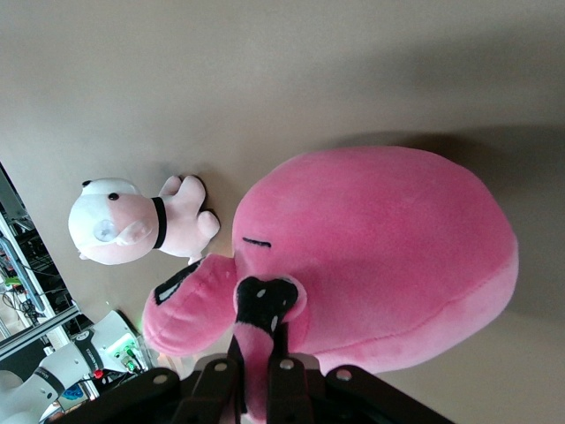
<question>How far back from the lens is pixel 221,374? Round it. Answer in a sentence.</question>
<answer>The z-distance from the camera to pixel 221,374 is 11 cm.</answer>
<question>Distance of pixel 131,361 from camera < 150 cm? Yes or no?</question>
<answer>Yes</answer>
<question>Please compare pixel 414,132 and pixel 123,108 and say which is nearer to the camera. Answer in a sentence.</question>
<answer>Pixel 414,132 and pixel 123,108 differ in depth, and the closer of them is pixel 414,132.</answer>
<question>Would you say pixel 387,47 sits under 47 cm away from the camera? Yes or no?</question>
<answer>Yes</answer>
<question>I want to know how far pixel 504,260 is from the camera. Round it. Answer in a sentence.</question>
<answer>The camera sees pixel 504,260 at a depth of 18 cm.</answer>
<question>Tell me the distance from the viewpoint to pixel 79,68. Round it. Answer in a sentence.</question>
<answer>The camera is separated from pixel 79,68 by 60 cm.</answer>
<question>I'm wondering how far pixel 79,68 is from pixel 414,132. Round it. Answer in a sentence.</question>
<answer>The Euclidean distance from pixel 414,132 to pixel 79,68 measures 61 cm.</answer>
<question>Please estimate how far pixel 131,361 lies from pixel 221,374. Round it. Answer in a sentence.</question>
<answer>The vector from pixel 131,361 to pixel 221,374 has a length of 116 cm.</answer>
